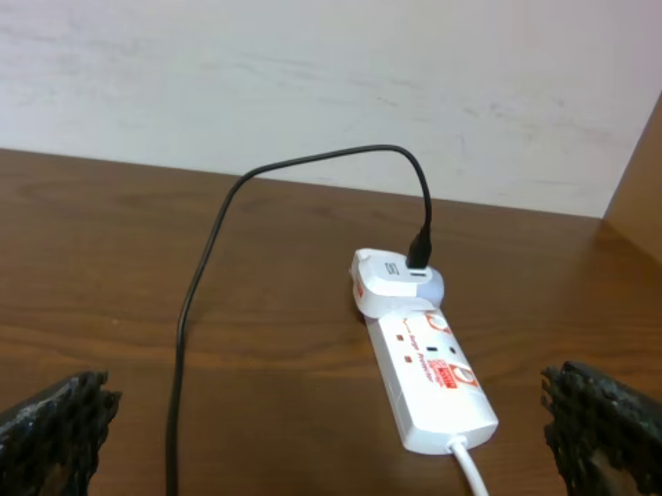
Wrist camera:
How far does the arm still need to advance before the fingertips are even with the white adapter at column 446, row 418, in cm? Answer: Roughly 13.7cm.
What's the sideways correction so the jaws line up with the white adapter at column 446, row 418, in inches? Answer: Close to 3.1in right.
